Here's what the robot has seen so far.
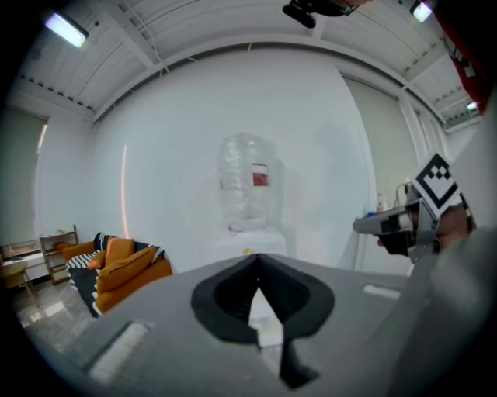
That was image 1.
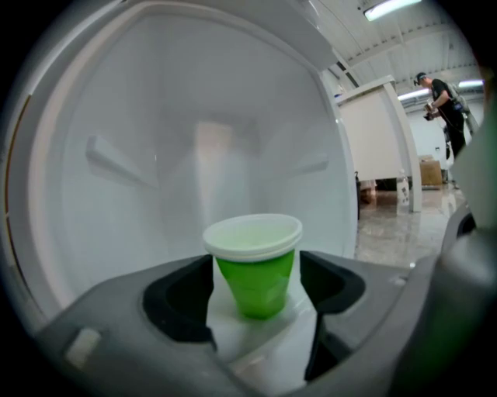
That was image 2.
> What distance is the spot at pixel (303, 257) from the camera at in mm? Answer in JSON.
{"answer_mm": 76}
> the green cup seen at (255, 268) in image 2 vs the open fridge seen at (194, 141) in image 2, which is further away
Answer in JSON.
{"answer": "open fridge"}
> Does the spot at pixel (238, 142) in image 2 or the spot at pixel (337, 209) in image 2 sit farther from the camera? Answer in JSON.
{"answer": "spot at pixel (238, 142) in image 2"}
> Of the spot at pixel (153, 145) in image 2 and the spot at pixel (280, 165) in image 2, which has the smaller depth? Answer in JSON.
{"answer": "spot at pixel (153, 145) in image 2"}
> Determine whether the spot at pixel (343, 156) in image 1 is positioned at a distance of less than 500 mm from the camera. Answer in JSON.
{"answer": false}
